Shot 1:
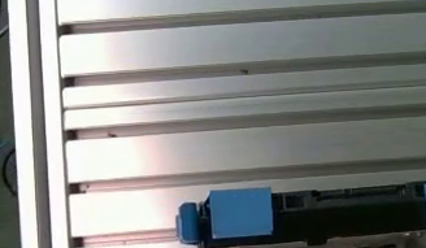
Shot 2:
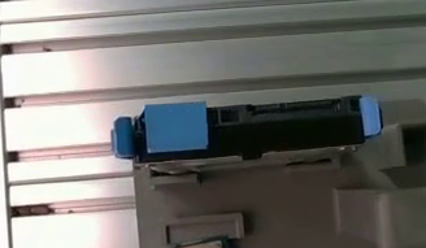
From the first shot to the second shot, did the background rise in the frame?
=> Yes.
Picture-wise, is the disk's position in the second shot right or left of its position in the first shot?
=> Left.
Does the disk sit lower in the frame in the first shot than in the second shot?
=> Yes.
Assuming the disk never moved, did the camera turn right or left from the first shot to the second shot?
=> Right.
